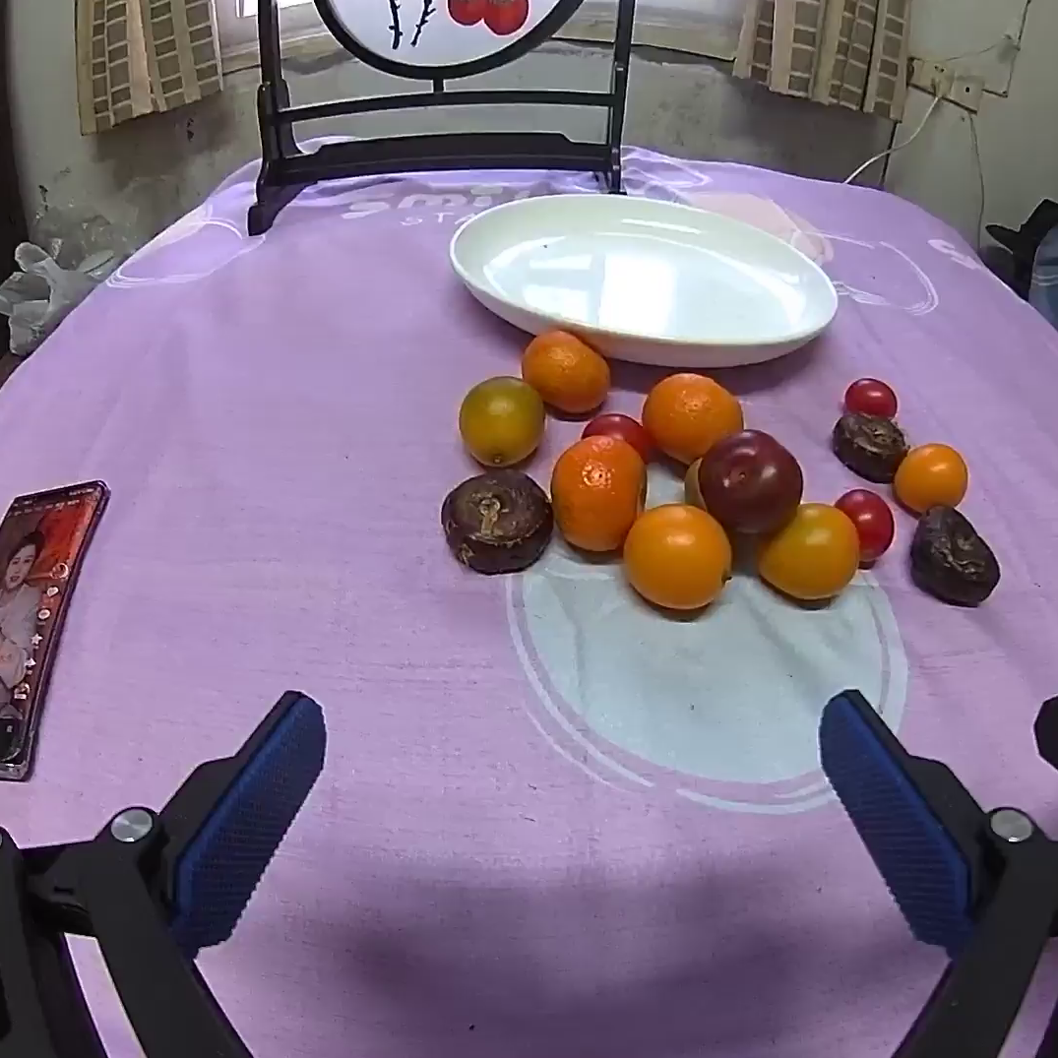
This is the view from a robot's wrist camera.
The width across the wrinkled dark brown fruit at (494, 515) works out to 4.1 centimetres.
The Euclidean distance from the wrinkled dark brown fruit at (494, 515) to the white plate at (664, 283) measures 25.1 centimetres.
